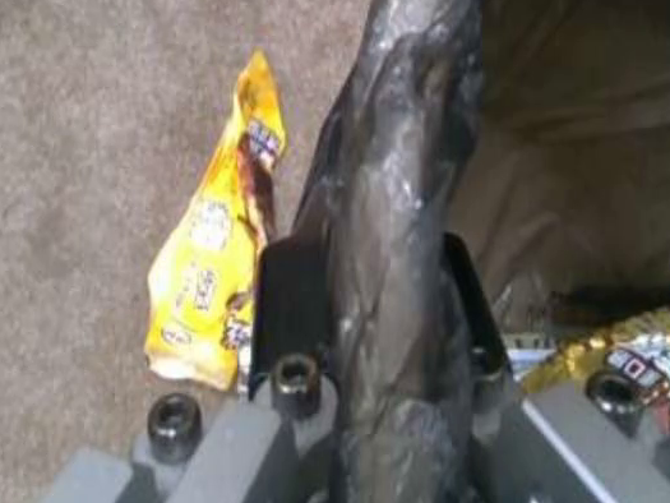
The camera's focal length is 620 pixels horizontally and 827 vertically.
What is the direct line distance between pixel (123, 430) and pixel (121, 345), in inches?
Approx. 2 inches
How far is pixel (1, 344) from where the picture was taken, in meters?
Approx. 0.43 meters
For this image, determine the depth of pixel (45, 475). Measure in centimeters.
Approx. 40 centimeters
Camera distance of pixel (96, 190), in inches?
Approx. 19 inches
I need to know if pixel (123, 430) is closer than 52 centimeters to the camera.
Yes
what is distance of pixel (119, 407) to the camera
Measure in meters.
Approx. 0.42 meters
